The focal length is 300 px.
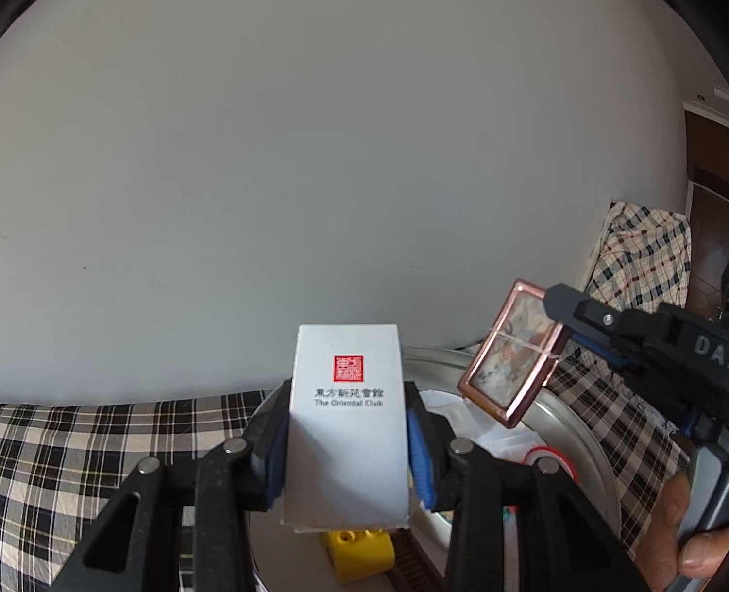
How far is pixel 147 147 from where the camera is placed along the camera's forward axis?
164 millimetres

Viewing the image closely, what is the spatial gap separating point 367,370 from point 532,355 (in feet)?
0.291

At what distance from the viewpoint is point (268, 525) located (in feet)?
0.469

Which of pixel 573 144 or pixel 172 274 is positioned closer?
pixel 172 274

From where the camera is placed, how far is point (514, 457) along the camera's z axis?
0.659ft

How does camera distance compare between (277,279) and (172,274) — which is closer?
(172,274)

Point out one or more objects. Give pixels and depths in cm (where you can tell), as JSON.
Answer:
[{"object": "metal basin", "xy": [595, 469]}, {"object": "white card box", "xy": [347, 420], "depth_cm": 9.3}]

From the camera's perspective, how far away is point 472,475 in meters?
0.063

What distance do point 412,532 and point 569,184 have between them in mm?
529

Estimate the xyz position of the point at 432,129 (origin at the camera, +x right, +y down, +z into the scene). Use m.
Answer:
(0.069, -0.167, 0.259)

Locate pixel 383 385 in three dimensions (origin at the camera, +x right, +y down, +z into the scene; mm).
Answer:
(7, 31, 101)

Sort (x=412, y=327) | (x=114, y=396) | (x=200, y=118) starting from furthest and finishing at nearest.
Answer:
1. (x=412, y=327)
2. (x=114, y=396)
3. (x=200, y=118)

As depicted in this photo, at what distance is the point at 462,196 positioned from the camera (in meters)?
0.308

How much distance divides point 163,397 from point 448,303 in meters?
0.348

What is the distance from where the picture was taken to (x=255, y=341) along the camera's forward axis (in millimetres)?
269

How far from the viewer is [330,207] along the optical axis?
0.829 feet

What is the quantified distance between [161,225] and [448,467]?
24.8 centimetres

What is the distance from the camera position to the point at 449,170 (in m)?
0.287
